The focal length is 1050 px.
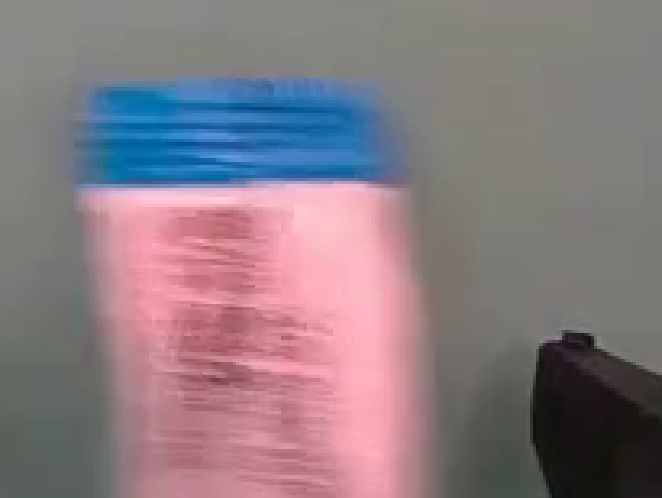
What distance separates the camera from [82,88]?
0.12 m

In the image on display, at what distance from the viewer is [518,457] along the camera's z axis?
0.417 ft

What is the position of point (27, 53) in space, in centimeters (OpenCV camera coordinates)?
(-3.7, -2.4, 12.1)

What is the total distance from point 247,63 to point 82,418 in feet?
0.15

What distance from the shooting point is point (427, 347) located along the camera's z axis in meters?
0.13

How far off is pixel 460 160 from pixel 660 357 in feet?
0.11

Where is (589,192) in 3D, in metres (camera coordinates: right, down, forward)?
(0.030, -0.007, 0.133)

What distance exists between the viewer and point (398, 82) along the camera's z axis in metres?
0.13

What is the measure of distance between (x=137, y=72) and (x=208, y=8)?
12 millimetres

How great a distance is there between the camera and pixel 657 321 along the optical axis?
13.3 cm

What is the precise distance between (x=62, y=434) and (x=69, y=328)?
12 mm

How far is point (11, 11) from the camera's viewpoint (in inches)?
4.77

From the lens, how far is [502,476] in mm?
126

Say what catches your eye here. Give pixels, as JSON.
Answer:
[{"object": "slim blue-and-white candy bar", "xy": [259, 434]}]

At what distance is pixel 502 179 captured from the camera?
131 millimetres
